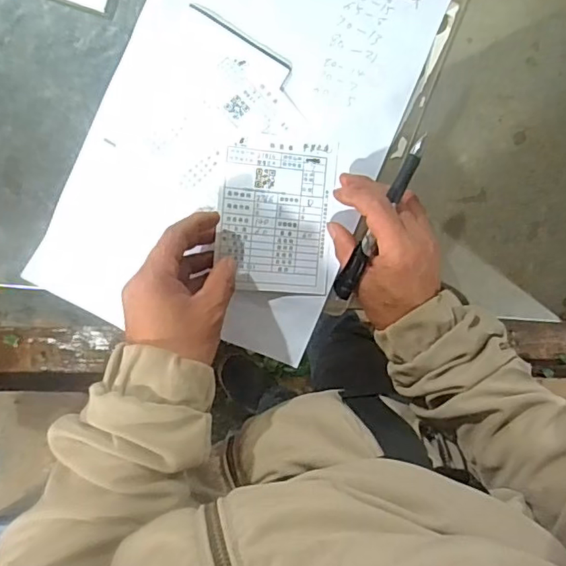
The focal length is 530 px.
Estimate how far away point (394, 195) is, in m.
0.402
